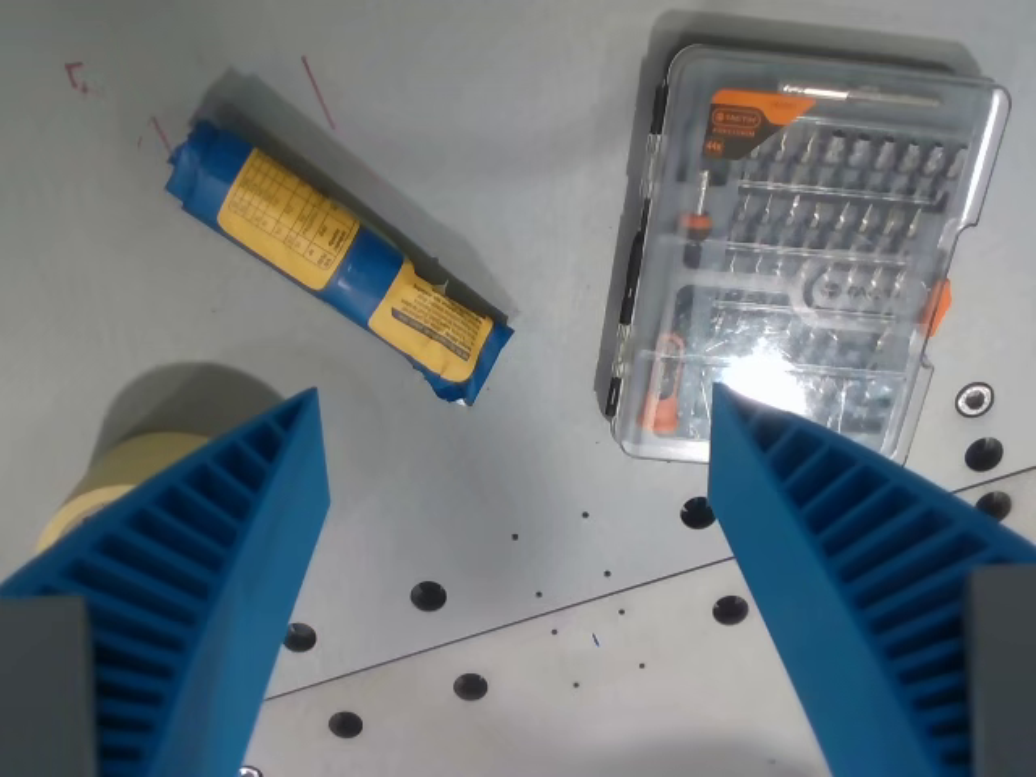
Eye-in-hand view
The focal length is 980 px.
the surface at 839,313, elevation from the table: 0.8 inches
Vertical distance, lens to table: 16.0 inches
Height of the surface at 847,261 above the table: 0.8 inches
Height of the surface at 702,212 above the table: 0.7 inches
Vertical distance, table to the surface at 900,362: 0.8 inches
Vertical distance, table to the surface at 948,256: 0.7 inches
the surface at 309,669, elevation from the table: 0.0 inches
